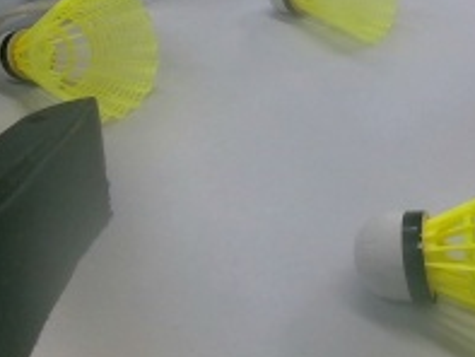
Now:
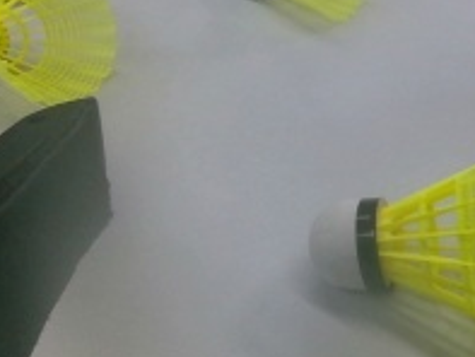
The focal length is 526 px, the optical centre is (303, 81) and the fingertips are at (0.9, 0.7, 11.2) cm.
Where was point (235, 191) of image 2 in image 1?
[276, 204]
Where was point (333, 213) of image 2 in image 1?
[377, 225]
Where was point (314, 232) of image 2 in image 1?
[359, 243]
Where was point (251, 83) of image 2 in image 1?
[288, 101]
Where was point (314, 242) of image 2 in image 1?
[360, 252]
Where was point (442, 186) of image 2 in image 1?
out of view
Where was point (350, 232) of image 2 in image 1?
[397, 243]
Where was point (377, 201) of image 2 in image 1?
[421, 213]
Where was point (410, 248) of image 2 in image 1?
[454, 259]
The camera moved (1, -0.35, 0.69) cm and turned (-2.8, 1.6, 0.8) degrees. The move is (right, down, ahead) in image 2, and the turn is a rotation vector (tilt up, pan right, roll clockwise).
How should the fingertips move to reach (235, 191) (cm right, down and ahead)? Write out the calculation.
Match in image 1: (276, 204)
Lens distortion: small
Corrected for the turn = (276, 204) rotated by (2.8, -1.6, -0.8) degrees = (263, 178)
Parallax in x = 263 − 235 = 28 px
Pixels from centre = 263 − 303 = -40 px
Depth = (focal length × move right − pixels from centre × move ahead) ÷ parallax = (526 × 1 − (-40) × 0.69) ÷ 28 = (526 − (-27.6)) ÷ 28 = 553.6 ÷ 28 = 19.8 cm
Right of the camera = (x − centre x) × depth ÷ focal length = (235 − 303) × 19.8 ÷ 526 = -2.6 cm
Down from the camera = (y − centre y) × depth ÷ focal length = (191 − 81) × 19.8 ÷ 526 = 4.1 cm
From the fingertips = (right, down, depth) − fingertips = (-2.6, 4.1, 19.8) − (0.9, 0.7, 11.2) = (-3.5, 3.4, 8.6) cm
Between the fingers? no
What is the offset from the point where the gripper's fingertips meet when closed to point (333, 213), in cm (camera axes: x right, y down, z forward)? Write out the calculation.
Match in image 1: (377, 225)
Lens distortion: small
Corrected for the turn = (377, 225) rotated by (2.8, -1.6, -0.8) degrees = (363, 196)
Parallax in x = 363 − 333 = 30 px
Pixels from centre = 363 − 303 = 60 px
Depth = (focal length × move right − pixels from centre × move ahead) ÷ parallax = (526 × 1 − 60 × 0.69) ÷ 30 = (526 − 41.4) ÷ 30 = 484.6 ÷ 30 = 16.2 cm
Right of the camera = (x − centre x) × depth ÷ focal length = (333 − 303) × 16.2 ÷ 526 = 0.9 cm
Down from the camera = (y − centre y) × depth ÷ focal length = (213 − 81) × 16.2 ÷ 526 = 4.1 cm
From the fingertips = (right, down, depth) − fingertips = (0.9, 4.1, 16.2) − (0.9, 0.7, 11.2) = (0.0, 3.4, 5.0) cm
Between the fingers? no
